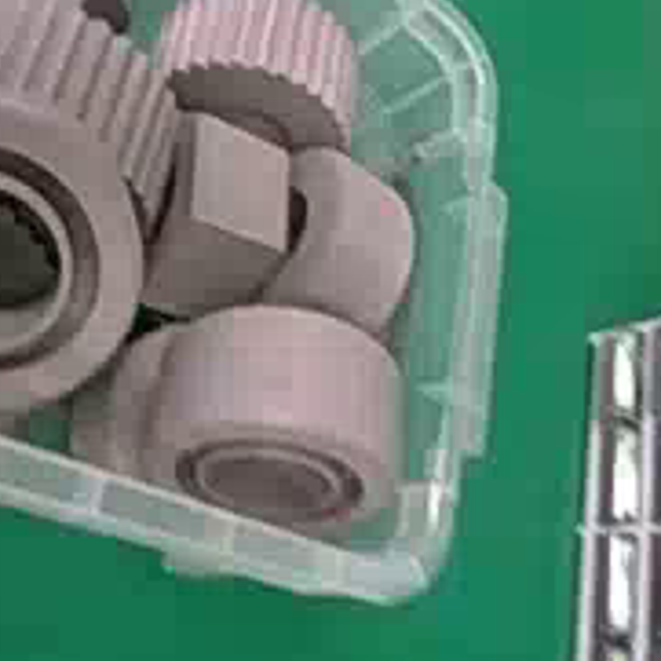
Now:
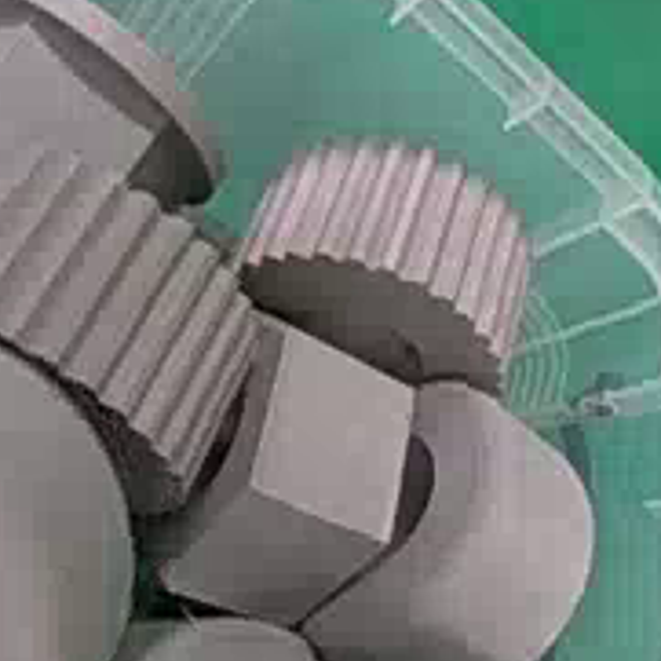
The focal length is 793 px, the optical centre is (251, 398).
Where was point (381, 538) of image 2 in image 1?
[278, 248]
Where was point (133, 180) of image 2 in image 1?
[89, 12]
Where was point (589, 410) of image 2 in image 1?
[409, 161]
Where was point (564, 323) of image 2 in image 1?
[386, 102]
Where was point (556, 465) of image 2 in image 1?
[386, 193]
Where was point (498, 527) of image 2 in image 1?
[351, 230]
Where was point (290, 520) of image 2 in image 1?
[219, 240]
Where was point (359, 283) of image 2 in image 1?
[243, 81]
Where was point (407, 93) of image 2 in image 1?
out of view
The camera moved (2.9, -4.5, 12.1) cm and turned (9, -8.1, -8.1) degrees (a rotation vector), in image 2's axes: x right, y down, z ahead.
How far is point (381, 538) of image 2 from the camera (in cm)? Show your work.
Match in image 1: (278, 248)
Lens distortion: small
Without the rotation = (278, 248) rotated by (-9, 8.1, 8.1) degrees = (402, 386)
Disparity in y = 386 − 538 = -152 px
Pixels from centre = 386 − 398 = -12 px
Depth = (focal length × move down − pixels from centre × move ahead) ÷ disparity = (793 × (-4.5) − (-12) × 12.1) ÷ (-152) = (-3568.5 − (-145.2)) ÷ (-152) = -3423.3 ÷ (-152) = 22.5 cm
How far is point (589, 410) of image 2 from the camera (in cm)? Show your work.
Match in image 1: (409, 161)
Lens distortion: small
Without the rotation = (409, 161) rotated by (-9, 8.1, 8.1) degrees = (546, 317)
Disparity in y = 317 − 410 = -93 px
Pixels from centre = 317 − 398 = -81 px
Depth = (focal length × move down − pixels from centre × move ahead) ÷ disparity = (793 × (-4.5) − (-81) × 12.1) ÷ (-93) = (-3568.5 − (-980.1)) ÷ (-93) = -2588.4 ÷ (-93) = 27.8 cm
